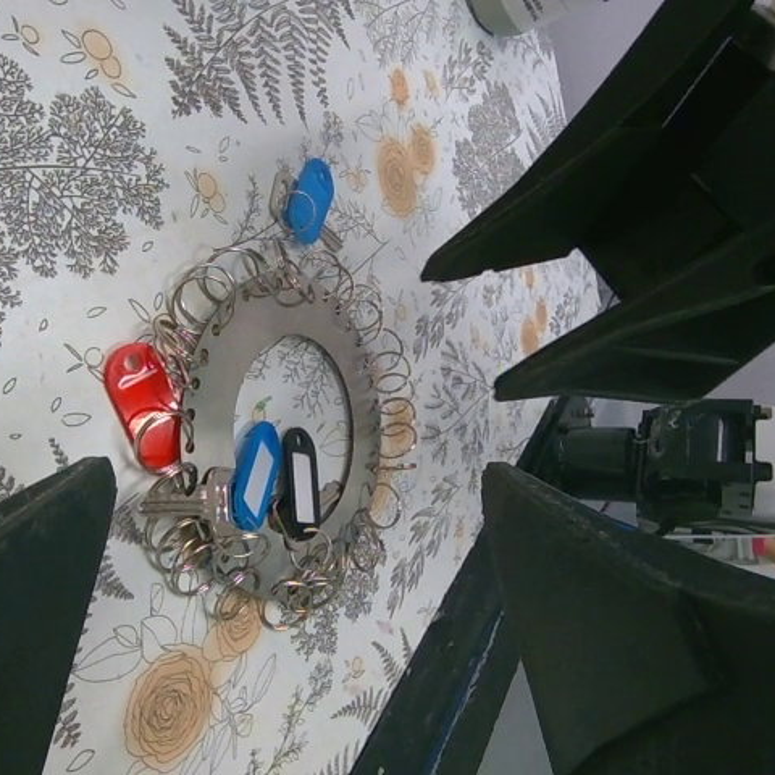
Prompt: Claim one: the red-tagged key at (139,386) sits left of the blue-tagged key at (257,469). Claim two: the red-tagged key at (139,386) sits right of the blue-tagged key at (257,469). Which claim is true, the second claim or the first claim?
Response: the first claim

Prompt: Suppose the image is cut down the middle and the two halves trade places. Would the blue-tagged key at (257,469) then sit in the right-hand half?
Response: yes

